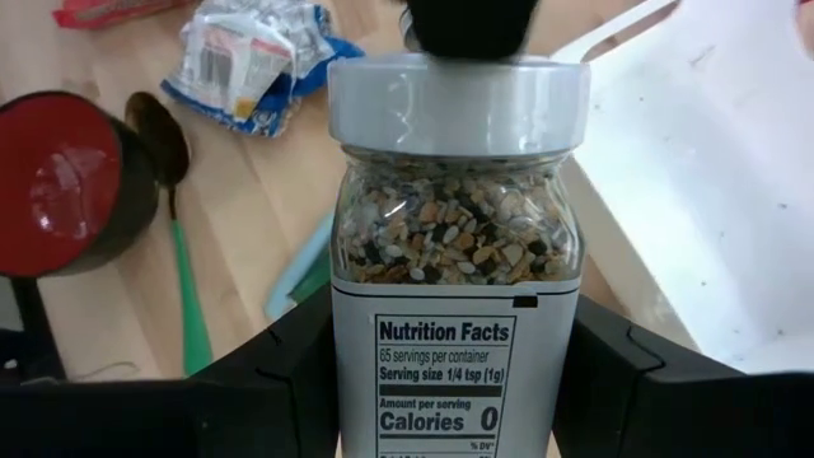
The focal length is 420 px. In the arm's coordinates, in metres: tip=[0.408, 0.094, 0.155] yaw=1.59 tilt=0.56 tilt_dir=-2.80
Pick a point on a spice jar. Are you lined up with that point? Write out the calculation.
Spice jar: at (455, 242)
Going straight down, the gripper lands at: (445, 297)
Offset right in the picture ≈ 0.006 m
Offset up in the picture ≈ 0.008 m
Picture right, in the arm's axes = (cos(yaw), sin(yaw)) = (cos(1.59), sin(1.59)) = (-0.019, 1.000)
Picture up, in the arm's axes = (-sin(yaw), cos(yaw)) = (-1.000, -0.019)
Move = offset right × picture right + offset up × picture up = 0.006 × (-0.019, 1.000) + 0.008 × (-1.000, -0.019) = (-0.008, 0.006) m
Goal = tip + move = (0.408, 0.094) + (-0.008, 0.006) = (0.400, 0.100) m
Length of the move = √((-0.008)² + 0.006²) = 0.010 m
Lined up (within 0.02 m)? 0.010 < 0.02, so yes
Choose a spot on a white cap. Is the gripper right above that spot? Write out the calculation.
White cap: at (416, 106)
Going straight down, the gripper lands at: (445, 297)
Offset right in the picture ≈ 0.002 m
Offset up in the picture ≈ 0.024 m
Picture right, in the arm's axes = (cos(yaw), sin(yaw)) = (cos(1.59), sin(1.59)) = (-0.019, 1.000)
Picture up, in the arm's axes = (-sin(yaw), cos(yaw)) = (-1.000, -0.019)
Move = offset right × picture right + offset up × picture up = 0.002 × (-0.019, 1.000) + 0.024 × (-1.000, -0.019) = (-0.024, 0.002) m
Goal = tip + move = (0.408, 0.094) + (-0.024, 0.002) = (0.384, 0.096) m
Length of the move = √((-0.024)² + 0.002²) = 0.024 m
Lined up (within 0.02 m)? 0.024 ≥ 0.02, so no
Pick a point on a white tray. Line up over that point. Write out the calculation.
White tray: at (688, 172)
Going straight down, the gripper lands at: (445, 297)
Offset right in the picture ≈ 0.136 m
Offset up in the picture ≈ 0.077 m
Picture right, in the arm's axes = (cos(yaw), sin(yaw)) = (cos(1.59), sin(1.59)) = (-0.019, 1.000)
Picture up, in the arm's axes = (-sin(yaw), cos(yaw)) = (-1.000, -0.019)
Move = offset right × picture right + offset up × picture up = 0.136 × (-0.019, 1.000) + 0.077 × (-1.000, -0.019) = (-0.080, 0.135) m
Goal = tip + move = (0.408, 0.094) + (-0.080, 0.135) = (0.328, 0.229) m
Length of the move = √((-0.080)² + 0.135²) = 0.157 m
Lined up already (within 0.02 m)? 0.157 ≥ 0.02, so no
